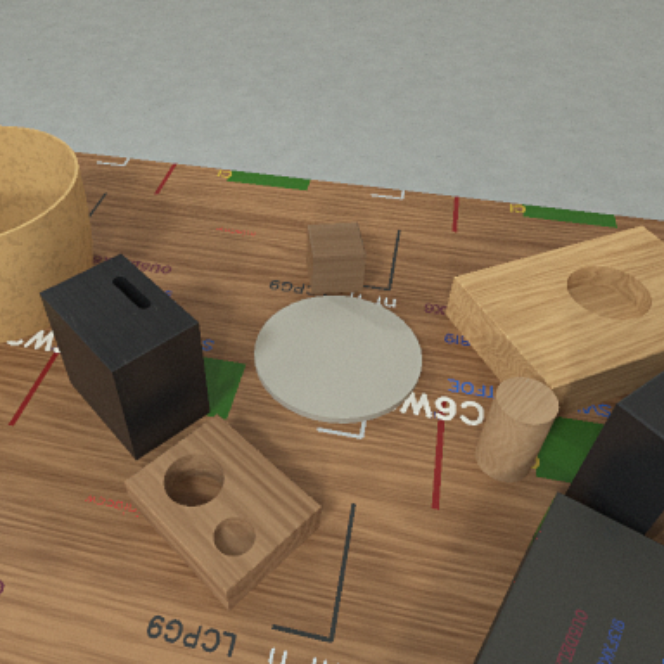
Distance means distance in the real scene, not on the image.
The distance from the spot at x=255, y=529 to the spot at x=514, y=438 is 4.4in.
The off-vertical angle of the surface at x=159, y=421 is 0°.
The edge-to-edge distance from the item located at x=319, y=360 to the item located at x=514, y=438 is 1.6in.
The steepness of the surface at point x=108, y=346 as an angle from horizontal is 0°.
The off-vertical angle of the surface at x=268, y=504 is 90°.
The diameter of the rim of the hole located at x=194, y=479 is 1.0in.
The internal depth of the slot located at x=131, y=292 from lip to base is 0.5in.
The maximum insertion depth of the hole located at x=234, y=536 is 0.2in.
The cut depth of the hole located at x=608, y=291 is 0.5in.
